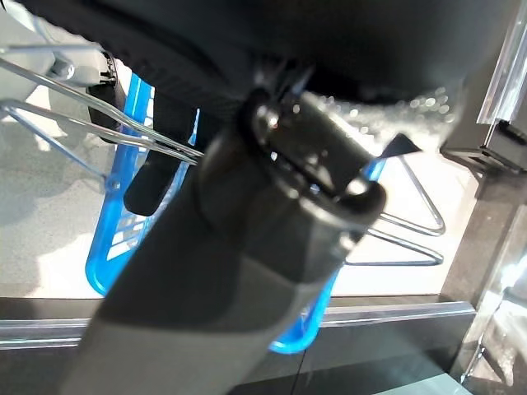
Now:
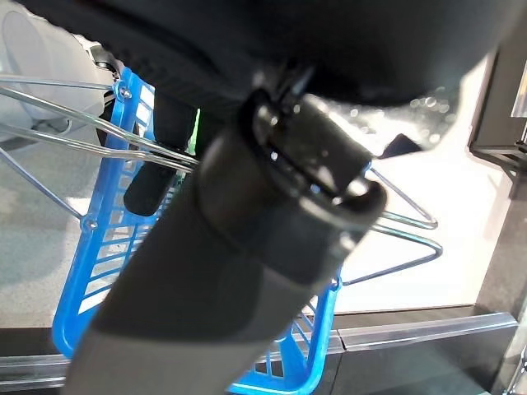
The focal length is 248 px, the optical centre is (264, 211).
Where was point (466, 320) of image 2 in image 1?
[429, 306]
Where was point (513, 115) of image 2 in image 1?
[478, 121]
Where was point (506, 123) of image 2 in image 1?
[474, 128]
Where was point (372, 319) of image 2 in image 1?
[344, 302]
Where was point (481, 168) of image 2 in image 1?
[450, 168]
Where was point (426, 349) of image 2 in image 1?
[390, 329]
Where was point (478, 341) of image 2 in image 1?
[439, 326]
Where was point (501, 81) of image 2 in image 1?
[472, 89]
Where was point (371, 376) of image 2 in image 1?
[339, 351]
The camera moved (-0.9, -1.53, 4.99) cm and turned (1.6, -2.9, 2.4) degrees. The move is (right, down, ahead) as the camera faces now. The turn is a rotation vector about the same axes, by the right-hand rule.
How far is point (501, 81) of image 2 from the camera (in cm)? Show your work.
Match in image 1: (472, 89)
Lens distortion: too large to triangulate
Depth by eye ≈ 71.0 cm
